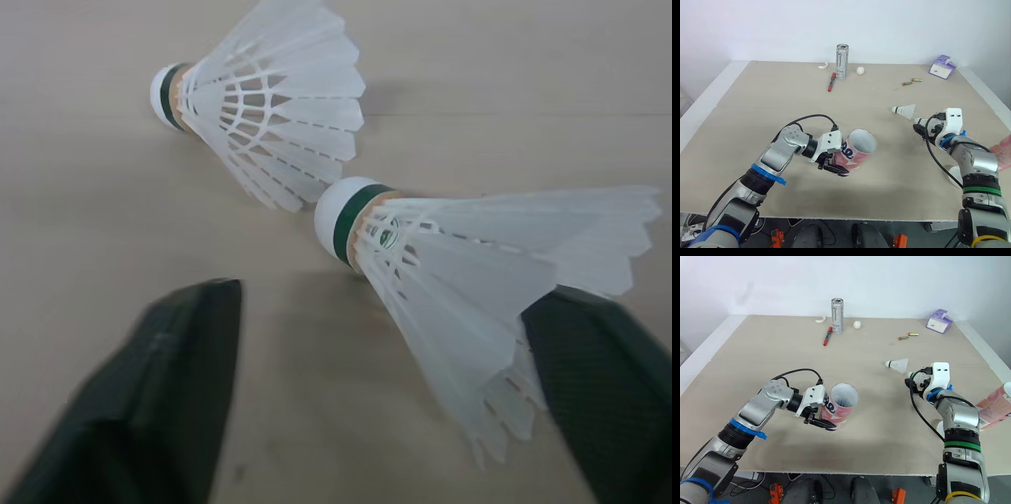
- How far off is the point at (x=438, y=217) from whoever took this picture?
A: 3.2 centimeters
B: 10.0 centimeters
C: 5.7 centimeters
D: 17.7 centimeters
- B: 10.0 centimeters
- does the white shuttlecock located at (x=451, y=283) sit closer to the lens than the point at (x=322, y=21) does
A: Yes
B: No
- A: Yes
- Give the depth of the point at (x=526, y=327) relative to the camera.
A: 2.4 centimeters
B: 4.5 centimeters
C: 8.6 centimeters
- C: 8.6 centimeters
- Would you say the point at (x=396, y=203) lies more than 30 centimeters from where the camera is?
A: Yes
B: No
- B: No
